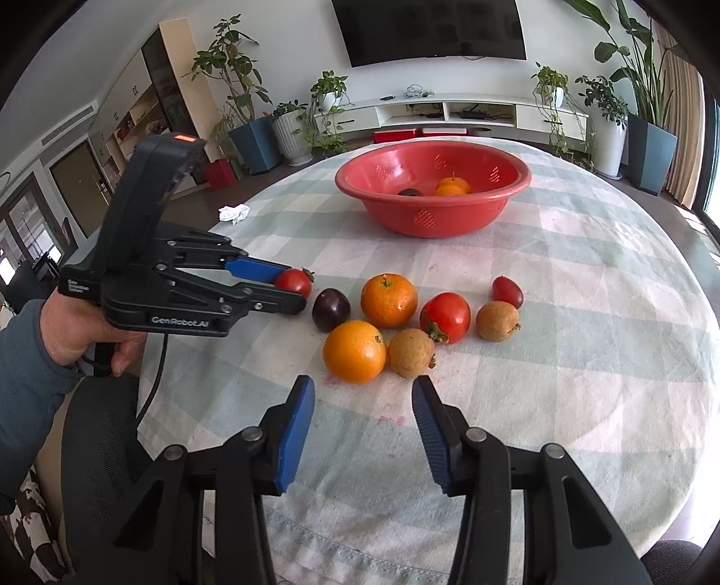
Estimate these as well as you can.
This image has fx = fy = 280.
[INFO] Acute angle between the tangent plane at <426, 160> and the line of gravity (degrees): 25
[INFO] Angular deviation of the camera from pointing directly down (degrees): 47
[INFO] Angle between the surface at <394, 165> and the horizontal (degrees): 68
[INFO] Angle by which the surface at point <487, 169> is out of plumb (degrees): 23
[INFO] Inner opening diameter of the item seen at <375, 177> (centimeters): 18.6
